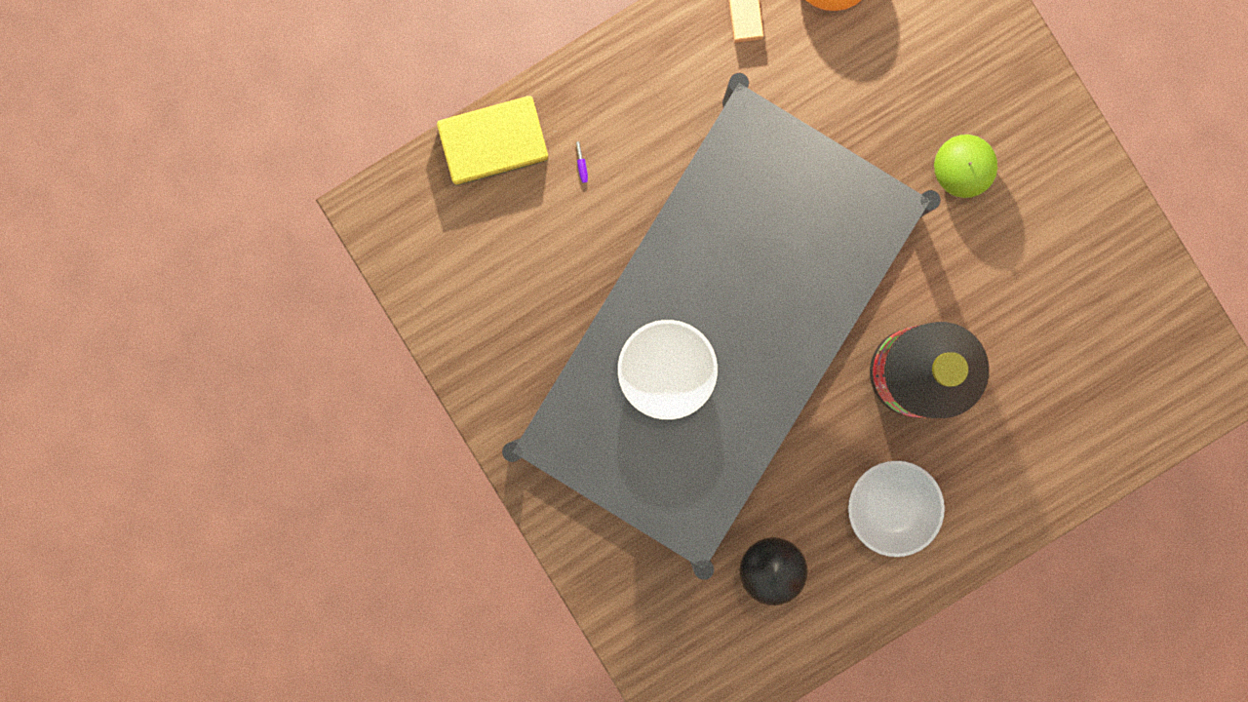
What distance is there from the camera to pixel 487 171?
2.708 m

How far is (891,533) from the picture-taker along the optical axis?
2730 mm

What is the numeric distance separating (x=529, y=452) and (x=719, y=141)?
13.29 inches

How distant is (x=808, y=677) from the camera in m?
2.733

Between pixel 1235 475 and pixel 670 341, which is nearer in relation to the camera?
pixel 670 341

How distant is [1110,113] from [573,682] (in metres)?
0.994

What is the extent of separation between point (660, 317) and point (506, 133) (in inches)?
10.95

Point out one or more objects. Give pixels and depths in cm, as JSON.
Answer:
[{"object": "sponge", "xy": [492, 140], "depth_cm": 270.9}, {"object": "bottle", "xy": [930, 370], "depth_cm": 244.9}]

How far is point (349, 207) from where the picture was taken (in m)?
2.741

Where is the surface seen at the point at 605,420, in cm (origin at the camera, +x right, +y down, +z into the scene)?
(-1.7, 6.5, 256.0)

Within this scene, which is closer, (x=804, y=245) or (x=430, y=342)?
(x=804, y=245)

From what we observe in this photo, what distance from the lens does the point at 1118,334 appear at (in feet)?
8.985

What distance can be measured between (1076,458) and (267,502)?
3.909ft

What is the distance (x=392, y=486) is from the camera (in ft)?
11.520

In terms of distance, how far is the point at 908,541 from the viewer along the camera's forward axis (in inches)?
107.18

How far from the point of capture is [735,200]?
256.3 centimetres

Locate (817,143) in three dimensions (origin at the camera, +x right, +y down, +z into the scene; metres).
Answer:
(0.180, -0.192, 2.564)

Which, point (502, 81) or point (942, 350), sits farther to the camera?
point (502, 81)
